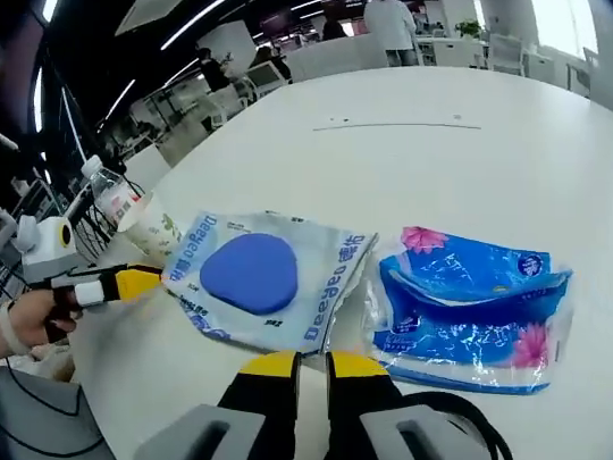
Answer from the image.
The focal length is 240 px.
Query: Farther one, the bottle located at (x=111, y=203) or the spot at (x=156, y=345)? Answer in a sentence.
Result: Out of the bottle located at (x=111, y=203) and the spot at (x=156, y=345), the one further from the camera is the bottle located at (x=111, y=203).
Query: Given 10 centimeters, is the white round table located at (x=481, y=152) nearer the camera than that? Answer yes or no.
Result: No
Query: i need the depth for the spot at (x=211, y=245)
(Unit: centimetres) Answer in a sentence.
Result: Seen from the camera, the spot at (x=211, y=245) lies at a depth of 25.2 centimeters.
